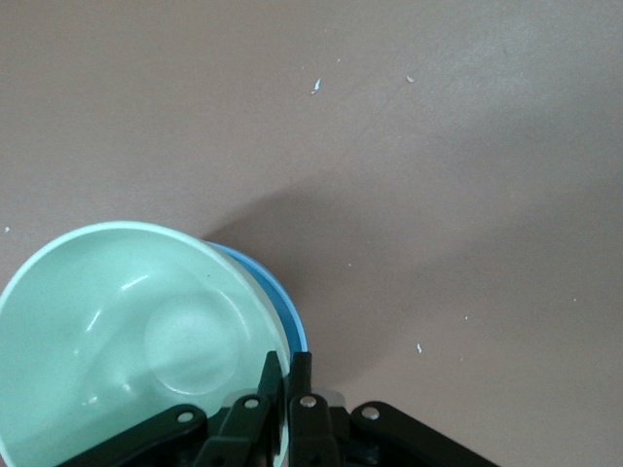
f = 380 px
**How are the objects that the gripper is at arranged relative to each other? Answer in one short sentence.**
The pale green bowl is on top of or in front of a blue one, which mostly hides behind it.

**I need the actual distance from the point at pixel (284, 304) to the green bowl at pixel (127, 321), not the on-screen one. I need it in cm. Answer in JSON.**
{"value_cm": 8.3}

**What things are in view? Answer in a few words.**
Two bowls, a black gripper and small white specks on a plain surface.

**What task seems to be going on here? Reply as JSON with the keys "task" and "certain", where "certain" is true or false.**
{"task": "gripping the rim of a bowl, perhaps to stack or unstack bowls", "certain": false}

